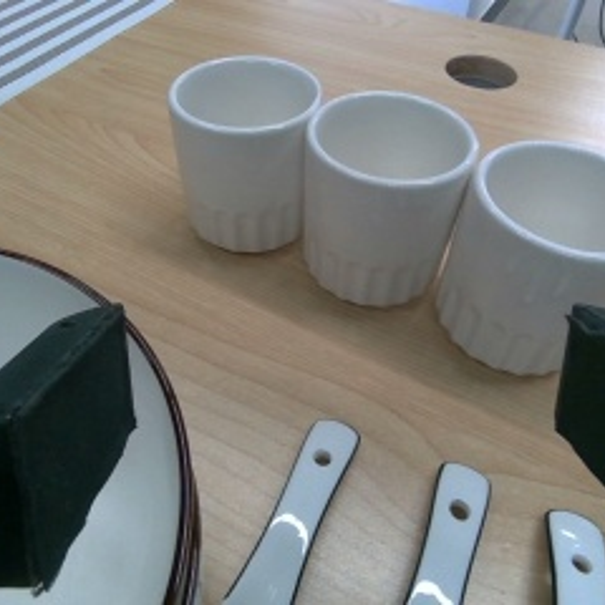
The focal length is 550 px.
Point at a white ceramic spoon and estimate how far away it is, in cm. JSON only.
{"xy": [331, 447], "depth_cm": 18.5}
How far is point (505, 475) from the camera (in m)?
0.189
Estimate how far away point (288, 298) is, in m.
0.239
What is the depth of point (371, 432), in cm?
19.9
